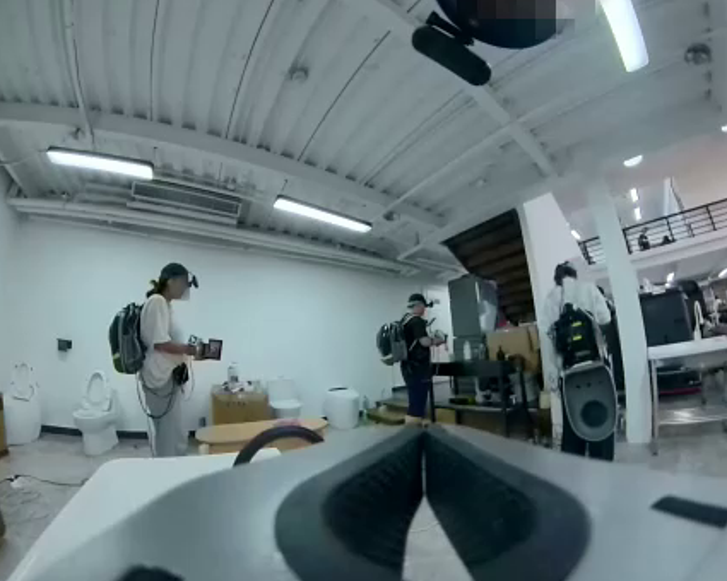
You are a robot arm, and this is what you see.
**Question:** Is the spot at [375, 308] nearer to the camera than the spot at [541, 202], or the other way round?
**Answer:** the spot at [541, 202]

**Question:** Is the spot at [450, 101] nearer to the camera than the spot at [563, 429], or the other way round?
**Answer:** the spot at [563, 429]

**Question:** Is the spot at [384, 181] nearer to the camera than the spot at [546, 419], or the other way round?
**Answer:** the spot at [546, 419]

